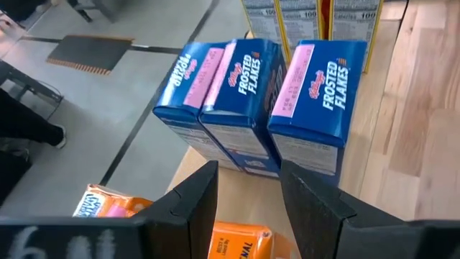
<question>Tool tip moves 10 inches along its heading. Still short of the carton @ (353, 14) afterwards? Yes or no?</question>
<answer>no</answer>
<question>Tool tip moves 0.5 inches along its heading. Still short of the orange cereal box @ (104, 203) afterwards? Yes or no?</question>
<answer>yes</answer>
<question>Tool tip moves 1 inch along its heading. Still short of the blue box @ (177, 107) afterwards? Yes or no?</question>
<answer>yes</answer>
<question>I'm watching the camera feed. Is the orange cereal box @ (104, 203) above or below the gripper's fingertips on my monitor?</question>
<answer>In the picture, the orange cereal box @ (104, 203) is below the gripper's fingertips.</answer>
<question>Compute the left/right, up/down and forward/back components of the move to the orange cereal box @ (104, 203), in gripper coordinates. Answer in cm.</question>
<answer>The gripper should go 9.2 centimeters left, 3.9 centimeters down and 2.6 centimeters forward.</answer>
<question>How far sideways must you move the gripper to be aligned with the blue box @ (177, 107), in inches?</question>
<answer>Maybe 1.9 inches left.</answer>
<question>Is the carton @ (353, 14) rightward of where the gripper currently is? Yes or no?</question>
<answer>yes</answer>
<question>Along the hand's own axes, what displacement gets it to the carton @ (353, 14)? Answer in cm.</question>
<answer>The hand-frame displacement from the fingertips to the carton @ (353, 14) is 9.8 centimeters right, 8.3 centimeters up and 13.2 centimeters forward.</answer>
